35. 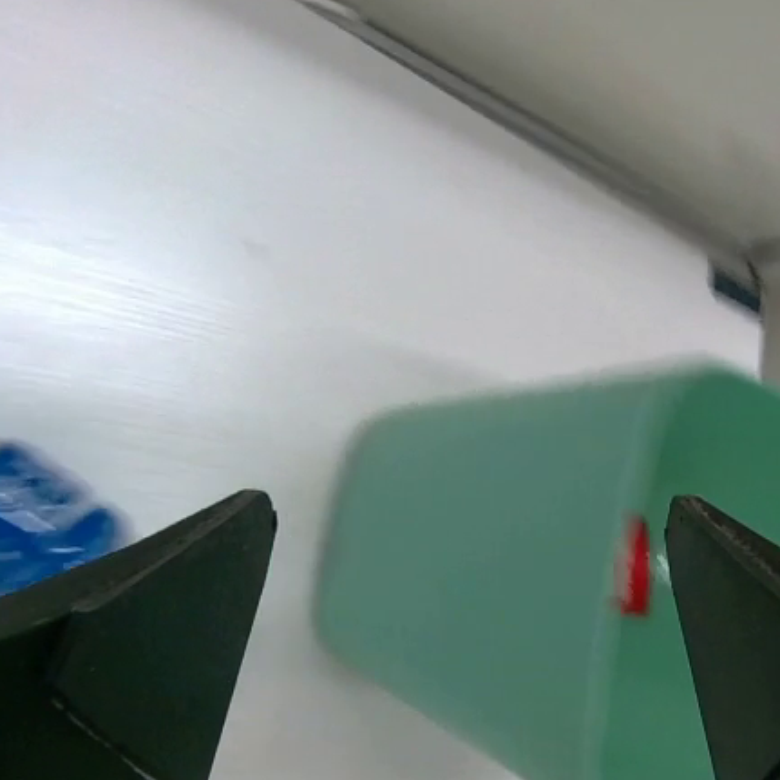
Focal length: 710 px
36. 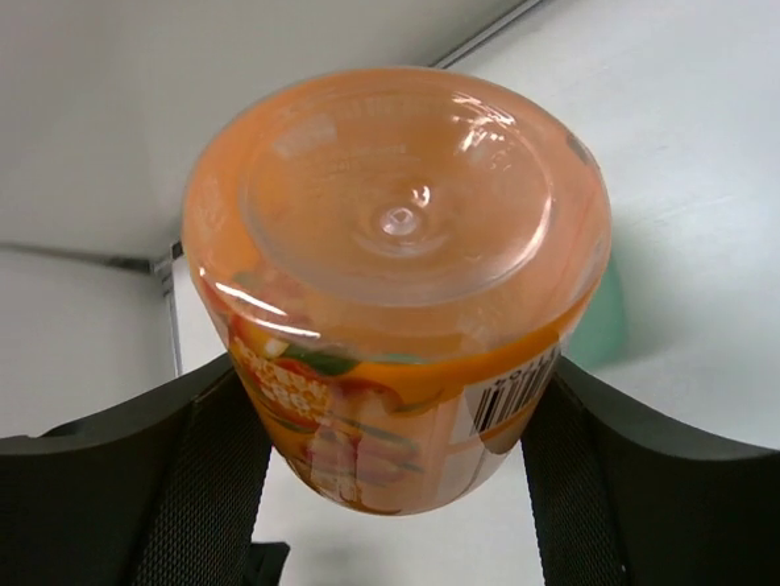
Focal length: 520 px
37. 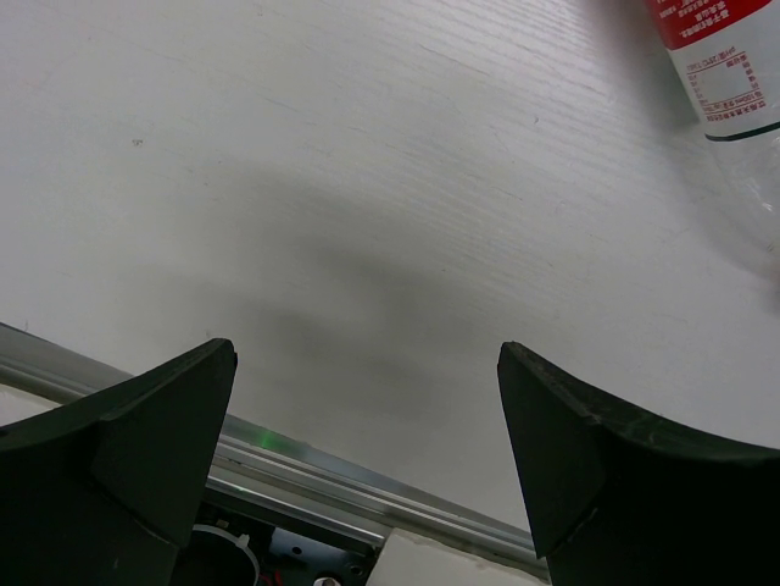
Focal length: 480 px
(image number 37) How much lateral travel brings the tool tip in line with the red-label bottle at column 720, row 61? Right: 4.5 inches
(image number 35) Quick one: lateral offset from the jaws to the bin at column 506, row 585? Right: 0.4 inches
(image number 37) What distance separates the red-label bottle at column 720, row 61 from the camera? 6.0 inches
